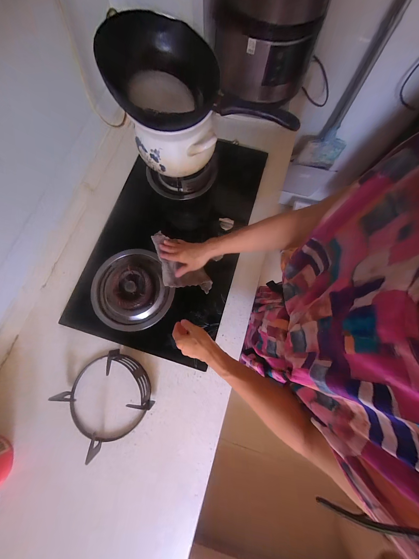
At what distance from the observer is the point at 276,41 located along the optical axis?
51.2 cm

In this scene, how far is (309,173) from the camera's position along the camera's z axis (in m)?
1.10

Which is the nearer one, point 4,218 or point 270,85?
point 4,218

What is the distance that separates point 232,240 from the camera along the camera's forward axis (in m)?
0.46

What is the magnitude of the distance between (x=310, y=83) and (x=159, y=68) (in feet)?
2.08

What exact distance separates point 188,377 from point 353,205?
49.6 cm

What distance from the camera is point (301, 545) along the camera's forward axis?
1.02m

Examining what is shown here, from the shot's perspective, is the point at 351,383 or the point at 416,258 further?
the point at 351,383

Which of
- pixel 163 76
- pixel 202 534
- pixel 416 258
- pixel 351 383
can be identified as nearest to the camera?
pixel 416 258

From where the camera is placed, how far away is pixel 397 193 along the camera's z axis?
0.692ft

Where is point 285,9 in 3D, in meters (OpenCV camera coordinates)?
(0.199, -0.703, 0.525)

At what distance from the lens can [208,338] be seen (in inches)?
15.99

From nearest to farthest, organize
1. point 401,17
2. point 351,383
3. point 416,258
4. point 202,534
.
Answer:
1. point 416,258
2. point 351,383
3. point 401,17
4. point 202,534

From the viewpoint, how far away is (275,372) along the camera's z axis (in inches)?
17.93

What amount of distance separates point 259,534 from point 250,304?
134.3cm

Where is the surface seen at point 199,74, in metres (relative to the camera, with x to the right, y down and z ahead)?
(-0.023, -0.494, 0.484)

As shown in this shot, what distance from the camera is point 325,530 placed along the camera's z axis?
3.458 feet

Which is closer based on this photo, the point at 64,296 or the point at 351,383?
the point at 351,383

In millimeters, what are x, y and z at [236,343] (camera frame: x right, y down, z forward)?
(72, 173, 542)

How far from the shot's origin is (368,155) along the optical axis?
3.315 feet

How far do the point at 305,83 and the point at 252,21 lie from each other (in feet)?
1.28

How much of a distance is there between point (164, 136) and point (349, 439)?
1.957ft

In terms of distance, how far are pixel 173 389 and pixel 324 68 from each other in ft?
3.92
